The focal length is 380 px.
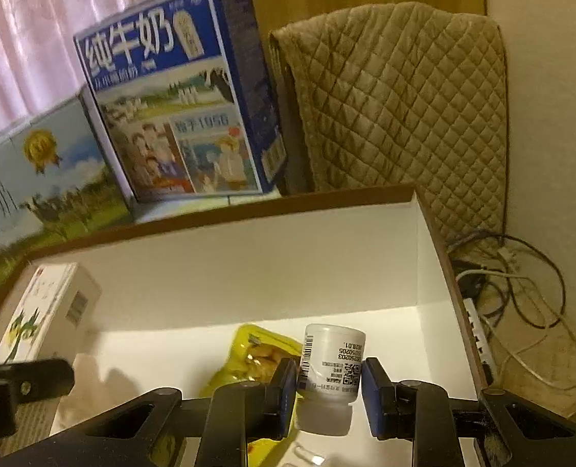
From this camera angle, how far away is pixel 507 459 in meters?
0.053

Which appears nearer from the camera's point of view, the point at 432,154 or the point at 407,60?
the point at 407,60

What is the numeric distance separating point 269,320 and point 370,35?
0.444 m

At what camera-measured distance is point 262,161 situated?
47.3 cm

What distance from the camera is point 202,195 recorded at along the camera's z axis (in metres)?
0.522

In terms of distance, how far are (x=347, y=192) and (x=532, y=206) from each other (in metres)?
0.599

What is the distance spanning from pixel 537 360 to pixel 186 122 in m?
0.669

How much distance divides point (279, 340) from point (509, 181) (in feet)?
2.123

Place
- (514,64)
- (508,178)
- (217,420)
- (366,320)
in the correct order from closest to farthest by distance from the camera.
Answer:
1. (217,420)
2. (366,320)
3. (514,64)
4. (508,178)

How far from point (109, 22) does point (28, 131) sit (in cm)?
16.5

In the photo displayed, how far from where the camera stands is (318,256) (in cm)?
27.5

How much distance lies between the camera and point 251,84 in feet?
1.419

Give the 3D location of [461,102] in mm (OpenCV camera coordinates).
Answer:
(295, -237, 594)

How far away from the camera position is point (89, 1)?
3.337 feet

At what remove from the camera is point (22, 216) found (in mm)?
436

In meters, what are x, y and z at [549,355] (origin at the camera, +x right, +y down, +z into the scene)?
(0.459, 0.208, 0.536)

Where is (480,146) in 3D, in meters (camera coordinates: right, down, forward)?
(0.354, -0.173, 0.641)

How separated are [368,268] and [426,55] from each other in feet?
1.479

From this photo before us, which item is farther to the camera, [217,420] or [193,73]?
[193,73]

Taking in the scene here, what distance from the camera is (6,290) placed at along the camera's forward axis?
269 mm

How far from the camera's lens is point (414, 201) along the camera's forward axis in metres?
0.237

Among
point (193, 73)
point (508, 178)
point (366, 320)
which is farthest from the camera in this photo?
point (508, 178)

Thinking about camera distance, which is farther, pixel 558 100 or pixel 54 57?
pixel 54 57
